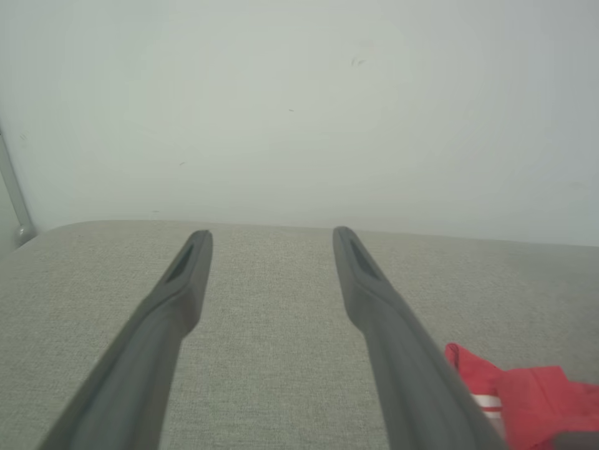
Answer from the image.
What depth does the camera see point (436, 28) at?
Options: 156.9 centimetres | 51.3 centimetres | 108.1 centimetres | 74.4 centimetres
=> 51.3 centimetres
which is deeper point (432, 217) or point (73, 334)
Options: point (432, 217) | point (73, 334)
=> point (432, 217)
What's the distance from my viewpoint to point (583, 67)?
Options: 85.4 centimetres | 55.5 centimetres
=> 55.5 centimetres
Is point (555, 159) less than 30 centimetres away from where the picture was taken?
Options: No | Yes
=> No
